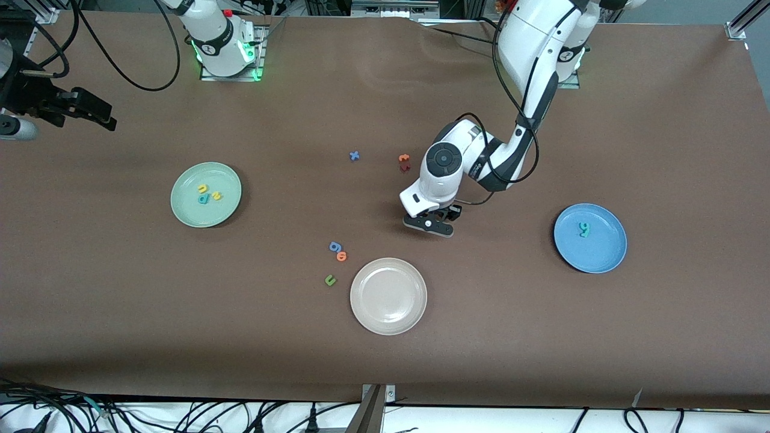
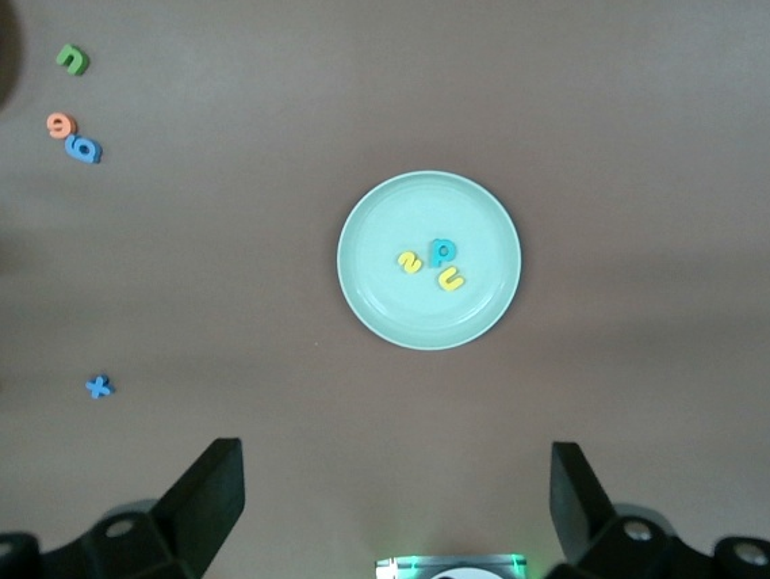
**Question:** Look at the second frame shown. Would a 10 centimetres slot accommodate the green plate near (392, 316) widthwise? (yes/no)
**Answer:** no

